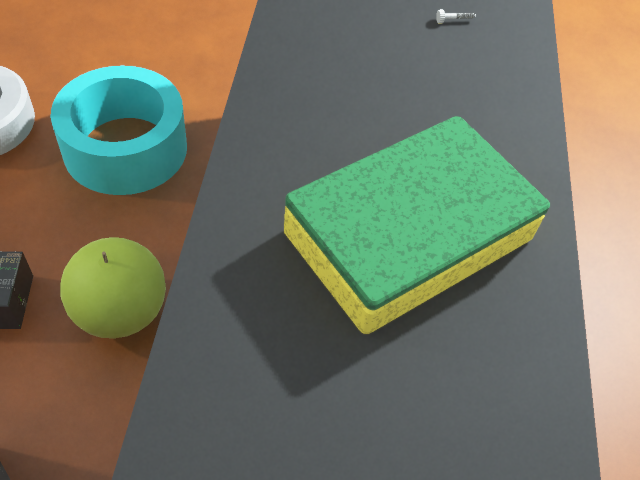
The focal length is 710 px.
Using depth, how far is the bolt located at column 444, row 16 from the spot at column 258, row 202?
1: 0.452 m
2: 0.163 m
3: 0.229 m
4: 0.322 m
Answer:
2
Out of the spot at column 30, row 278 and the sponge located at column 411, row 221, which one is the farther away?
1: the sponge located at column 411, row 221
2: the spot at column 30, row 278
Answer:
2
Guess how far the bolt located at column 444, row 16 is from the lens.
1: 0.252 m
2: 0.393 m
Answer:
2
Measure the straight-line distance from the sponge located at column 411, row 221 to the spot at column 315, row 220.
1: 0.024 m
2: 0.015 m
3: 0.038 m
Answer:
3
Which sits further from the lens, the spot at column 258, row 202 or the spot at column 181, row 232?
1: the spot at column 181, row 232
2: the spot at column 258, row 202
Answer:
1
